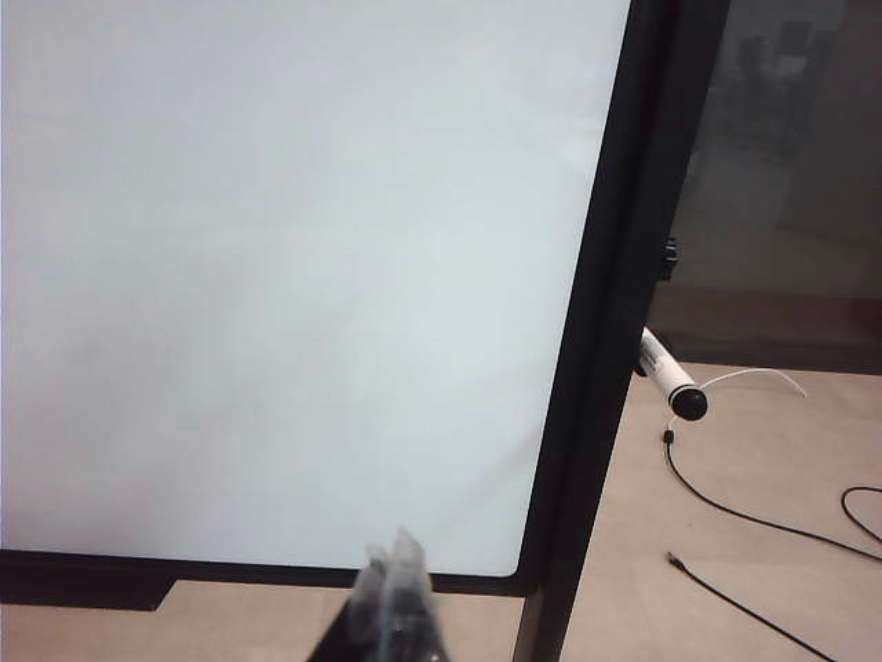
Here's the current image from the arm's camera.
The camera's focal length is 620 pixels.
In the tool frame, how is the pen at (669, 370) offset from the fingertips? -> 10.8 centimeters to the right; 8.7 centimeters down; 17.9 centimeters forward
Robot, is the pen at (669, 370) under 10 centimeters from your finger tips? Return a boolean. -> false
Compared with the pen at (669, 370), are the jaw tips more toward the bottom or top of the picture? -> bottom
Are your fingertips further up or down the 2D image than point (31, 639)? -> up
